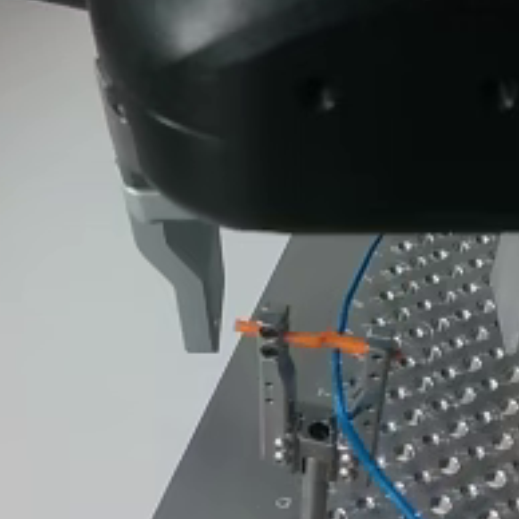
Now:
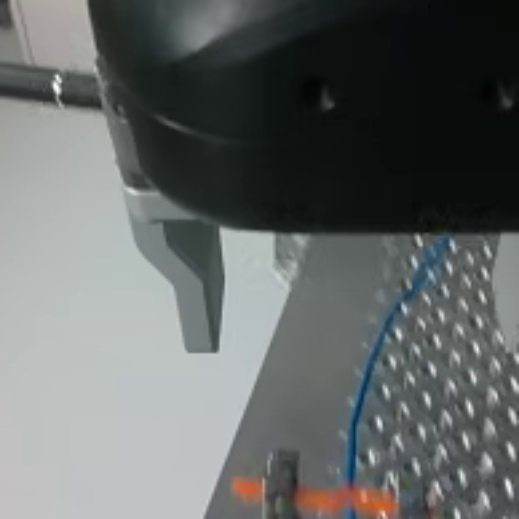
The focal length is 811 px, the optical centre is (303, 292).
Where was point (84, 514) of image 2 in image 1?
[106, 416]
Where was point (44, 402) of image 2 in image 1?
[73, 309]
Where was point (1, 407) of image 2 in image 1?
[33, 311]
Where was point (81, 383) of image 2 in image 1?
[110, 294]
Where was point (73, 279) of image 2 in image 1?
[107, 193]
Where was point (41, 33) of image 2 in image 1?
out of view
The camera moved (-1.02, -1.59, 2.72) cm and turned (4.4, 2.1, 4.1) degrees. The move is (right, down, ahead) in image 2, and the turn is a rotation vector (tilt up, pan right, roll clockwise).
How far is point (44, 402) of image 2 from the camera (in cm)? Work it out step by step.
In image 1: (73, 309)
Lens distortion: small
Without the rotation = (73, 309) rotated by (-4.4, -2.1, -4.1) degrees = (43, 390)
Shift in y = 390 - 402 = -12 px
Pixels from centre = 390 - 292 = 98 px
Depth = (focal length * move down - pixels from centre * move ahead) / shift = (811 * (-1.59) - 98 * 2.72) / (-12) = (-1289.49 - 266.56) / (-12) = -1556.05 / (-12) = 129.7 cm
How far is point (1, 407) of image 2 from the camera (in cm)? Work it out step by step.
In image 1: (33, 311)
Lens distortion: small
Without the rotation = (33, 311) rotated by (-4.4, -2.1, -4.1) degrees = (2, 395)
Shift in y = 395 - 407 = -12 px
Pixels from centre = 395 - 292 = 103 px
Depth = (focal length * move down - pixels from centre * move ahead) / shift = (811 * (-1.59) - 103 * 2.72) / (-12) = (-1289.49 - 280.16) / (-12) = -1569.65 / (-12) = 130.8 cm
